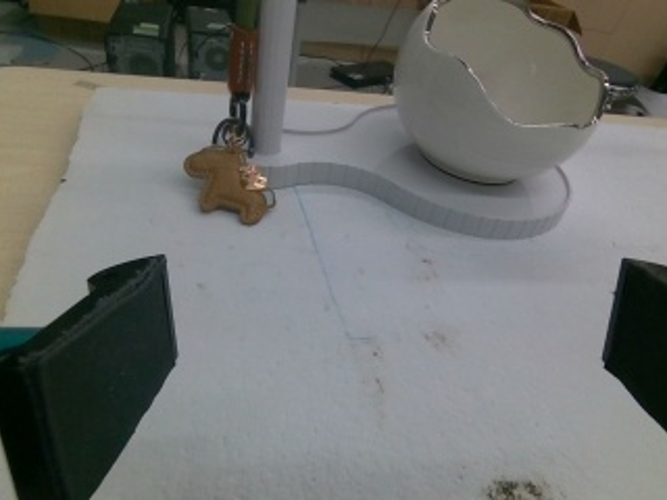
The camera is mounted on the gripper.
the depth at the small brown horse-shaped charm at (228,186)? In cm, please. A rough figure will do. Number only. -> 26
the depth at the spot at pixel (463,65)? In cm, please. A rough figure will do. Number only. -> 25
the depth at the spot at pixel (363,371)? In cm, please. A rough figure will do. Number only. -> 19
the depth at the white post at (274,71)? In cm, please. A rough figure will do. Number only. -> 26
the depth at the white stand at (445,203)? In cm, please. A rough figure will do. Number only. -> 28
